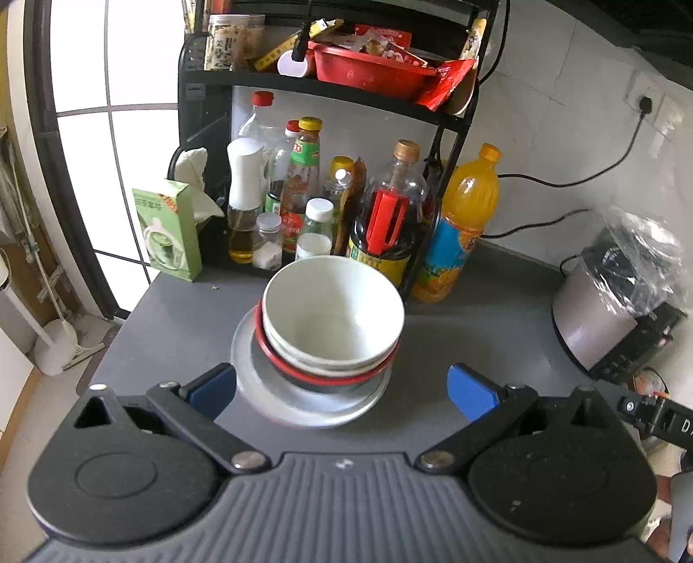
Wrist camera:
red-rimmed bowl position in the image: 329,382
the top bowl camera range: 16.6in
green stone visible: no
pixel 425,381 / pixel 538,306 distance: 14.8in
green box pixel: 169,230
